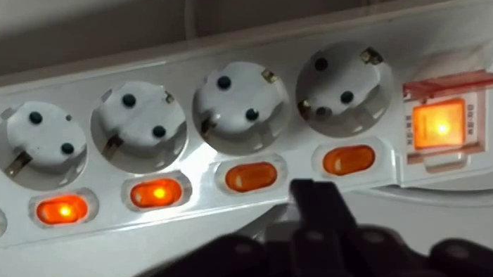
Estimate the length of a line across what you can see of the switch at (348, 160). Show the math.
Actual size: about 2.3 cm
Endpoints: (322, 164), (375, 156)
Apparent size = sqrt((375 - 322)^2 + (164 - 156)^2) = 54 px
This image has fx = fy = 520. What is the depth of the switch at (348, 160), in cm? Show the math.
Depth = focal length * actual size / apparent size = 520 * 2.3 / 54 = 22.1 cm
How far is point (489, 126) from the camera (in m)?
0.215
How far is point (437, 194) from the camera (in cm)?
26.0
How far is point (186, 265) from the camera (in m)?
0.113
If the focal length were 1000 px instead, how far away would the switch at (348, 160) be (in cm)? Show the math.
Depth = focal length * actual size / apparent size = 1000 * 2.3 / 54 = 42.6 cm
